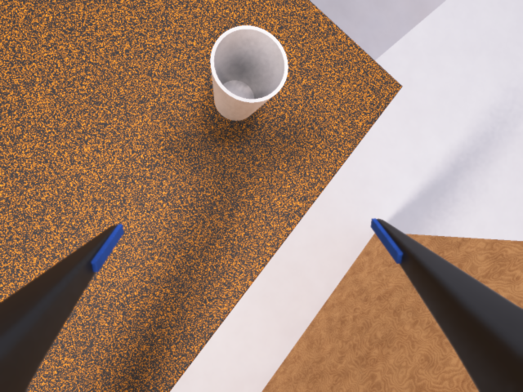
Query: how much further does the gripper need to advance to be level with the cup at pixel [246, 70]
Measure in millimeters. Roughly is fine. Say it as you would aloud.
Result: Three hundred eleven millimetres
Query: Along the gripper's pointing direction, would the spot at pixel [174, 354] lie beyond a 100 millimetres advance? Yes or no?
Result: Yes
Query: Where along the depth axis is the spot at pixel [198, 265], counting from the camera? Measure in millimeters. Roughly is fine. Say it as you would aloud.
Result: Four hundred twenty-nine millimetres
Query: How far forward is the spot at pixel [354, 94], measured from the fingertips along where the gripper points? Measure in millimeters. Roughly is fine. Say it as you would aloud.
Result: Three hundred fifty-six millimetres
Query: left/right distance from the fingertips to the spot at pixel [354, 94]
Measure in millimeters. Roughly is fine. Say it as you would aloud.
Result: One hundred forty millimetres right
